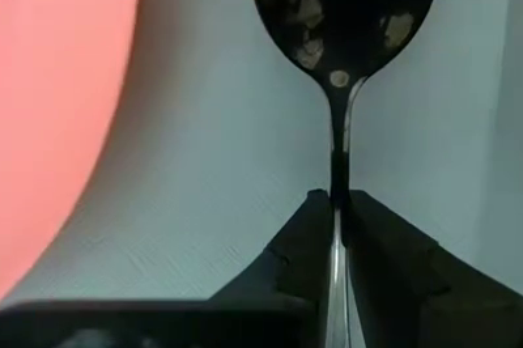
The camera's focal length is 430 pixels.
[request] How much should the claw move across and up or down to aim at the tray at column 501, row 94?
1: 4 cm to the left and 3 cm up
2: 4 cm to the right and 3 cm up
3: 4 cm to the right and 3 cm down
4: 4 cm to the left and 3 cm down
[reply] 2
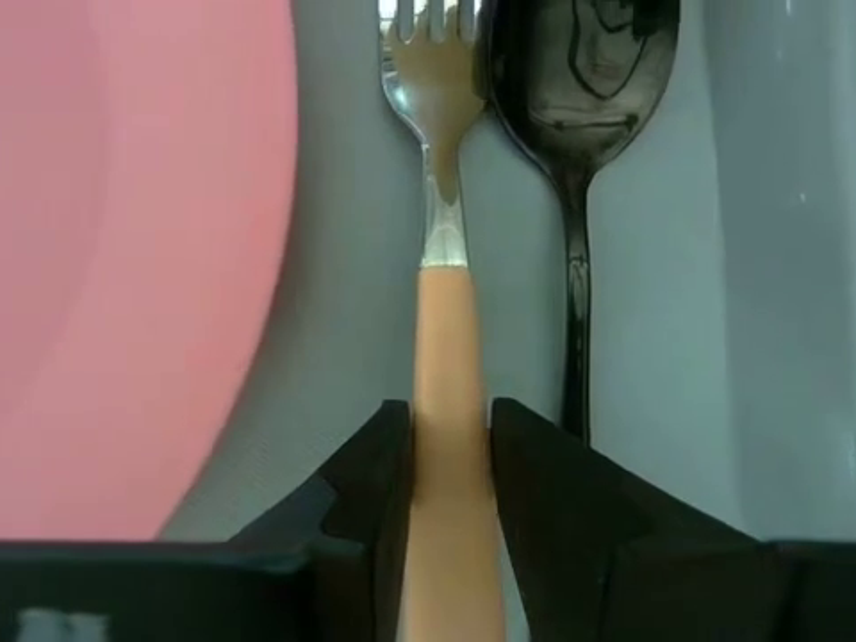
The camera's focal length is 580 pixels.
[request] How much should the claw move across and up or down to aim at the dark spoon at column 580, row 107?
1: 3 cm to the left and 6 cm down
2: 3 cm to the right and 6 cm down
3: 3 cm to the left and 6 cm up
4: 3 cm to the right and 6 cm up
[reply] 4
